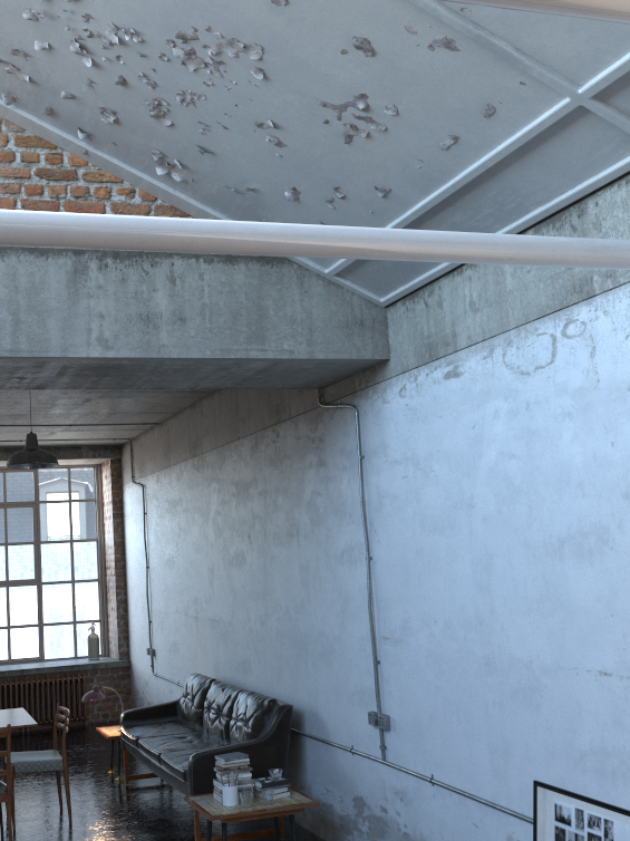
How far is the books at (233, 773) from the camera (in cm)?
724.8
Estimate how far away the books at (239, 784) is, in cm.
724.2
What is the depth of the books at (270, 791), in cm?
725.5
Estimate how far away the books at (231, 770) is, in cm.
725.0
